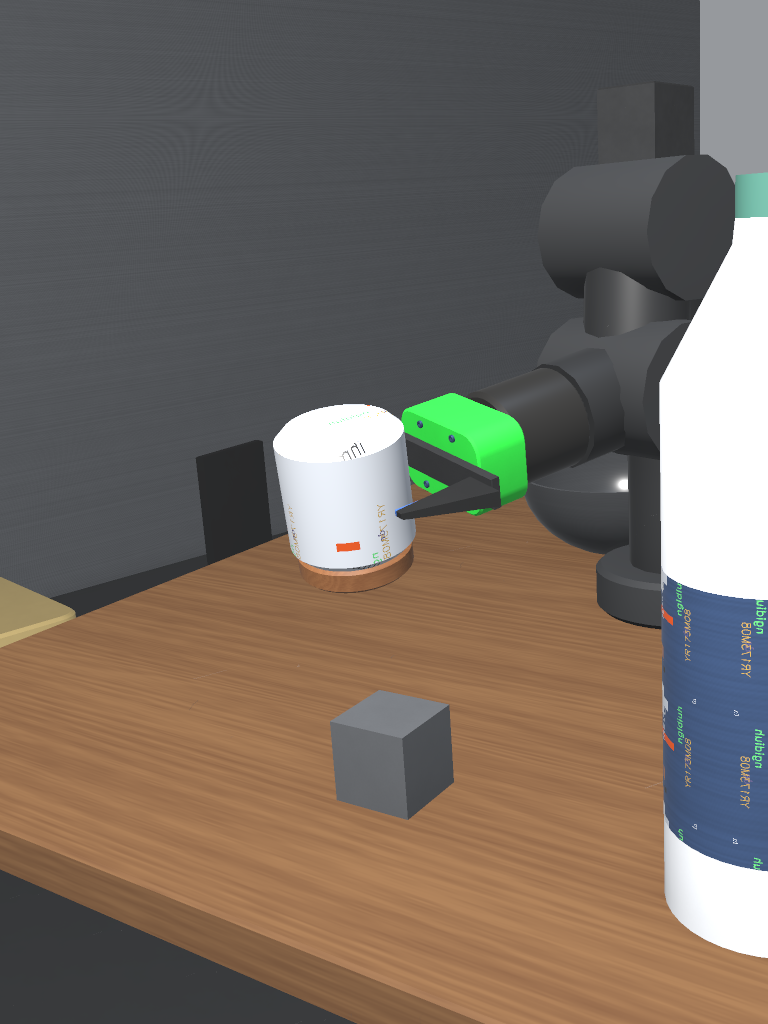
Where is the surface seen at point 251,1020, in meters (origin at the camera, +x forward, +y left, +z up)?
(1.694, 0.194, -0.745)

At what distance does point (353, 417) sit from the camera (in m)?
0.686

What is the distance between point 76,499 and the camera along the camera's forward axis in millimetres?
3777

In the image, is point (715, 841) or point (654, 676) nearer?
point (715, 841)

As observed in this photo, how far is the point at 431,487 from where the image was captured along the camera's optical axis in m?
0.749

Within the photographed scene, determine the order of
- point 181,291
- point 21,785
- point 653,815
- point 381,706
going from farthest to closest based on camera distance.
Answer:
point 181,291 > point 21,785 > point 381,706 > point 653,815

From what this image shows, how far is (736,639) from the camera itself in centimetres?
44.6

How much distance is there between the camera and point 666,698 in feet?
1.605

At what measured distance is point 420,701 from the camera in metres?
0.634

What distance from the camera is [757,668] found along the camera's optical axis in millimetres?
445

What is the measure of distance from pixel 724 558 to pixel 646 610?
1.339ft

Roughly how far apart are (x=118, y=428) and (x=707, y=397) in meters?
3.562

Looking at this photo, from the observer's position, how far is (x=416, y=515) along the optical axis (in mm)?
668

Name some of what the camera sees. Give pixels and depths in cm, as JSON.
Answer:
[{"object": "block", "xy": [392, 753], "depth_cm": 59.7}]

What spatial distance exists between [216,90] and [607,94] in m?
1.877

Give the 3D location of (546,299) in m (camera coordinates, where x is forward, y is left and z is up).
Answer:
(5.149, -0.724, 0.947)

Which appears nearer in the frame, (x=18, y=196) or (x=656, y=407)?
(x=656, y=407)

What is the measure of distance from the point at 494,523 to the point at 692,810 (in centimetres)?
68.9
